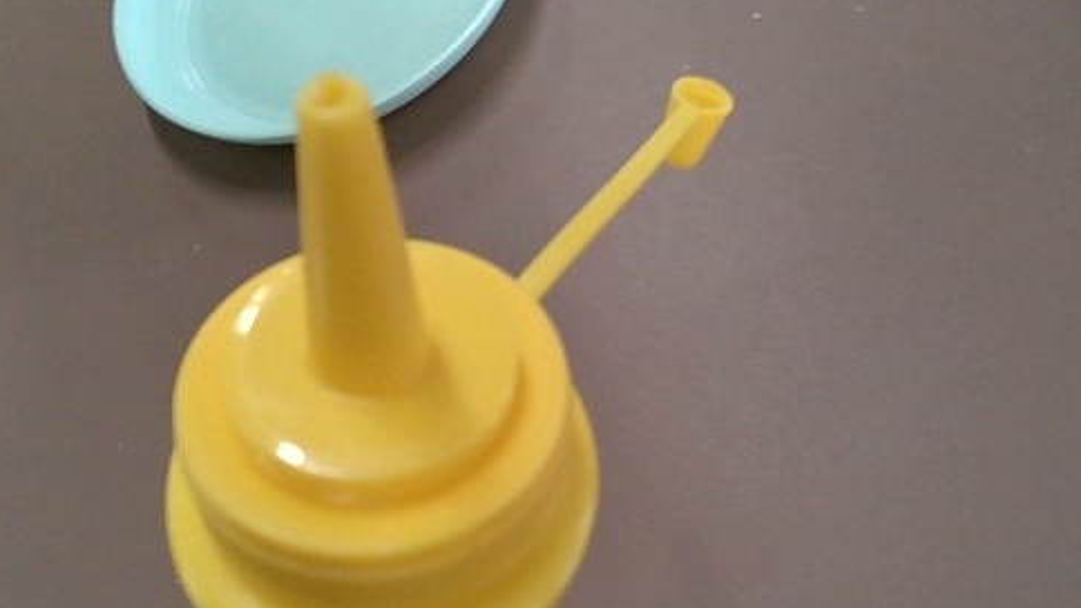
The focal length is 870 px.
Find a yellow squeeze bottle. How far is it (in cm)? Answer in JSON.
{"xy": [383, 468], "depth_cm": 7.1}
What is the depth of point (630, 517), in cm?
27.5
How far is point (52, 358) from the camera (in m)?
0.365
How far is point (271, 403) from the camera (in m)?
0.075
